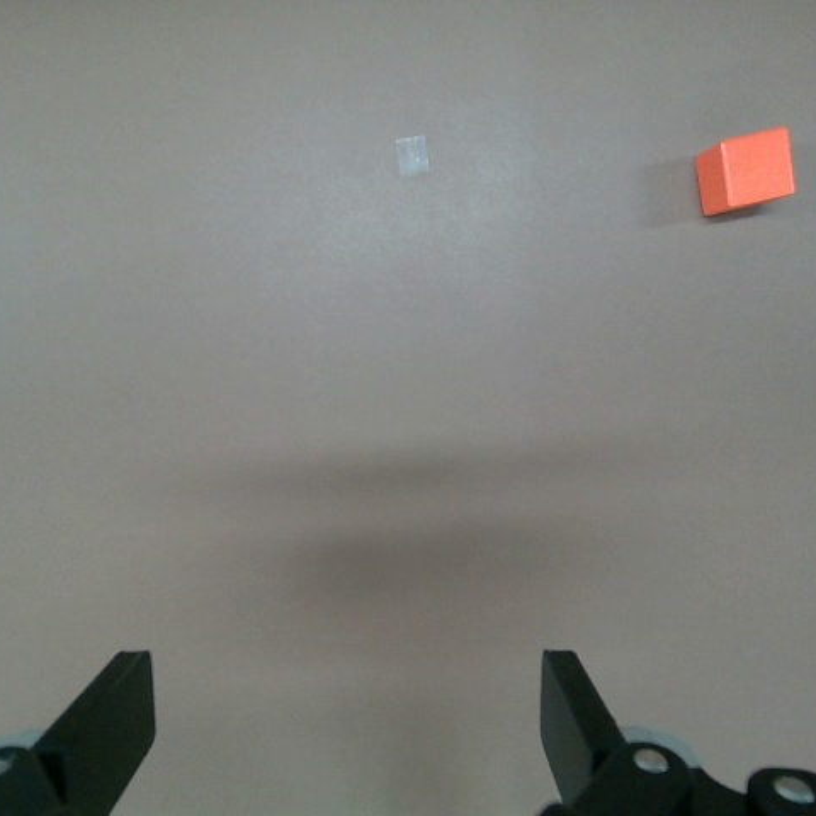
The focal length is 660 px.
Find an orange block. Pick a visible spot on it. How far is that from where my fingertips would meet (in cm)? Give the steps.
Where the fingertips would meet: at (349, 664), depth ~ 16.4 cm
Orange block: at (747, 170), depth ~ 48.7 cm
Ahead = object depth - fingertip depth = 48.7 - 16.4 = 32.3 cm
Right of the fingertips ~ 27.6 cm
Down from the fingertips ~ -24.4 cm
Distance = sqrt(ahead**2 + right**2 + down**2) = sqrt(32.3**2 + 27.6**2 + (-24.4)**2) = 49.0 cm
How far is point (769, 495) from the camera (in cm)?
56.6
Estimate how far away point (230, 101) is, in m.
0.538
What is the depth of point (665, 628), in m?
0.588
